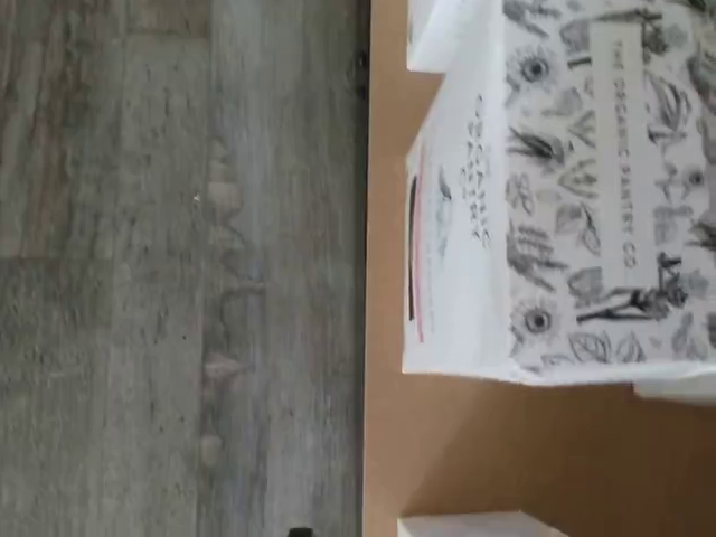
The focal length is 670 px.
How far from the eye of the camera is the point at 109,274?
1.351 ft

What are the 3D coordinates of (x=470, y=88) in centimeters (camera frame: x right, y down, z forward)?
(3.4, -6.2, 22.0)

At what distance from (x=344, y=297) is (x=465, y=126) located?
221mm

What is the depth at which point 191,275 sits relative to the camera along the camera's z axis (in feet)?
1.374

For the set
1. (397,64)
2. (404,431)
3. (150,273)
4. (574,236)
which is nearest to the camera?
(574,236)

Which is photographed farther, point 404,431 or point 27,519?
point 27,519

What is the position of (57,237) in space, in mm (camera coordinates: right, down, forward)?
(-188, -26, 411)

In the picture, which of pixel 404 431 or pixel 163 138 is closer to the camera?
pixel 404 431

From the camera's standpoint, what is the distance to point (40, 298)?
405mm

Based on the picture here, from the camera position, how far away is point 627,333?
176 millimetres

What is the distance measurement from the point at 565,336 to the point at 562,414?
0.196m

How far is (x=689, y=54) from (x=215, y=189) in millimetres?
302

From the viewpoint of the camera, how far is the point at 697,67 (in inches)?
7.55

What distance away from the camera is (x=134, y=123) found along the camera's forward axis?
42.8 centimetres

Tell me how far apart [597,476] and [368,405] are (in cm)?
12.5

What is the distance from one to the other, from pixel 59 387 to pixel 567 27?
0.342 metres

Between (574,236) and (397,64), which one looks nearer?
(574,236)

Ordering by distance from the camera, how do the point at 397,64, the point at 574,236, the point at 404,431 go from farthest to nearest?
the point at 397,64, the point at 404,431, the point at 574,236

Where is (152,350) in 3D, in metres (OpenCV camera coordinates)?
(-0.130, 0.042, 0.409)

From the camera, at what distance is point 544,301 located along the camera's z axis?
0.178m

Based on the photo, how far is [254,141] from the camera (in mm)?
437

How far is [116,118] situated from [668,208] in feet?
1.155

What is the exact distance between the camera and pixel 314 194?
436 mm
